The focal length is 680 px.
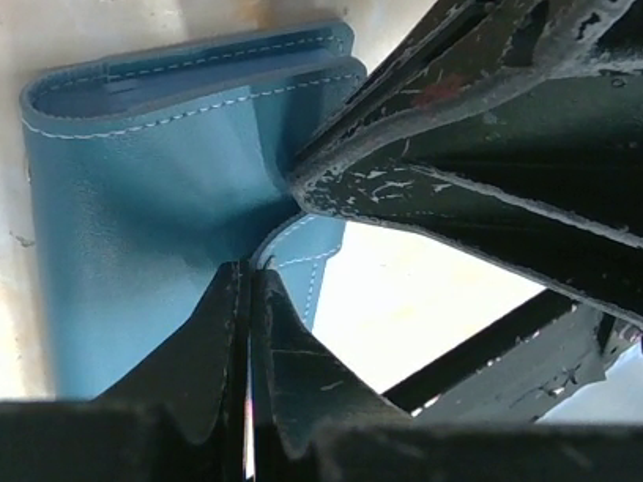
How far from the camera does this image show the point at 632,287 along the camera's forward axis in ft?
0.400

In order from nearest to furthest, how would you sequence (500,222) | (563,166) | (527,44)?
1. (527,44)
2. (563,166)
3. (500,222)

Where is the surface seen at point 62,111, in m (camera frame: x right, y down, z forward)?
(-0.046, -0.023, 0.117)

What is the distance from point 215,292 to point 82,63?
5.0cm

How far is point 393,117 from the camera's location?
11.2 centimetres

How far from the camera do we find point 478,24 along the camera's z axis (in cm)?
10.3

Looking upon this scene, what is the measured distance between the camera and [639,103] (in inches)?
3.80

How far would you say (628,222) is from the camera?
106 millimetres

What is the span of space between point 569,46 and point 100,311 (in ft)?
0.359

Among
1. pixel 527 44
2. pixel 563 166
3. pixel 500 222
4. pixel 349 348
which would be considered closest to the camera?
pixel 527 44

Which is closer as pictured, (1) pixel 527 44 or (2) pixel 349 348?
(1) pixel 527 44

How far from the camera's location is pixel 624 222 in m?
0.107

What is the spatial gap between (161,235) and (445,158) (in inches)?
2.40

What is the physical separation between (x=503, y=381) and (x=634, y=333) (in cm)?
8.8

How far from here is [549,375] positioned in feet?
1.346

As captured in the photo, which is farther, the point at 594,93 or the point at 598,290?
the point at 598,290

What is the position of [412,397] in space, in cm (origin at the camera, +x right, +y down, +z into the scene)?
(4.2, 7.4, 33.5)

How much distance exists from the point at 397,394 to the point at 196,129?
22.3 centimetres

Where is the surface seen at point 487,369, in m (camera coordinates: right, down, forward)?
(0.082, 0.064, 0.357)

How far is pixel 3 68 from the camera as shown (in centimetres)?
11.5

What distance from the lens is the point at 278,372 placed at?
0.089m

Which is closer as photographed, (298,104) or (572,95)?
(572,95)
